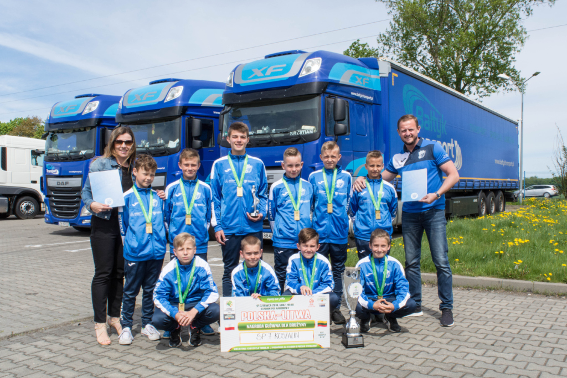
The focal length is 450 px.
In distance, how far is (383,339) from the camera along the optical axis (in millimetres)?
4098

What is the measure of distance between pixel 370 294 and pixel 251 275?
1.22 metres

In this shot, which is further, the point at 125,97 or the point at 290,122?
the point at 125,97

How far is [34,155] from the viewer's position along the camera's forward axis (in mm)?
15578

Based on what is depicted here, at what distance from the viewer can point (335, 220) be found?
4.80 meters

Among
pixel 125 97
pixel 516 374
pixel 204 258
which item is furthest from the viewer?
pixel 125 97

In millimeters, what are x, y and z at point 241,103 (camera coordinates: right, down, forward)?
(-809, -1661, 8742)

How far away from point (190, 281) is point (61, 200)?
30.7 ft

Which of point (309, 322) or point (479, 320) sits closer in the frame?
point (309, 322)

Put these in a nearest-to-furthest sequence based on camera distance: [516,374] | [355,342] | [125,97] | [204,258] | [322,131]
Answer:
[516,374] < [355,342] < [204,258] < [322,131] < [125,97]

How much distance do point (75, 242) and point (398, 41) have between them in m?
30.3

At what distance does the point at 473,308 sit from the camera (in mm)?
5074

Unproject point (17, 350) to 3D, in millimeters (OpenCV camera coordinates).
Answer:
(-2301, 1401, 3916)

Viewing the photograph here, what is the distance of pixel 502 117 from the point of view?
1875cm

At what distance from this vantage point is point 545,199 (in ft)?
73.7

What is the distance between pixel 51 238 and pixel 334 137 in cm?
877

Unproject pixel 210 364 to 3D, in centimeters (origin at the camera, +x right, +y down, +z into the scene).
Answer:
(-58, 138, 355)

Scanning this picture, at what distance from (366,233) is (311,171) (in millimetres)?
3121

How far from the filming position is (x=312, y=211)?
194 inches

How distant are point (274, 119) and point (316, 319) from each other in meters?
5.03

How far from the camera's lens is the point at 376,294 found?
4.44 m

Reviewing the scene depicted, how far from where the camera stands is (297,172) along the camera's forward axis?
15.3ft

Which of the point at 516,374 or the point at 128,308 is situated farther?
the point at 128,308
